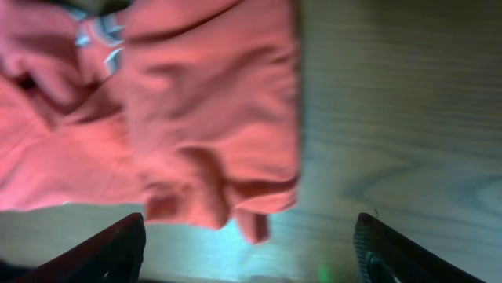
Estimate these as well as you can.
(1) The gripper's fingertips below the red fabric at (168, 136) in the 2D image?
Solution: Yes.
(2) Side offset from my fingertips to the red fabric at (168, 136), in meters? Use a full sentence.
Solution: Taken left-right from the claw, the red fabric at (168, 136) is located 0.056 meters to the left.
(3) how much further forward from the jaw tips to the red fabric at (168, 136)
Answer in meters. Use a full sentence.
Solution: To be level with the red fabric at (168, 136), the gripper must still advance 0.088 meters.
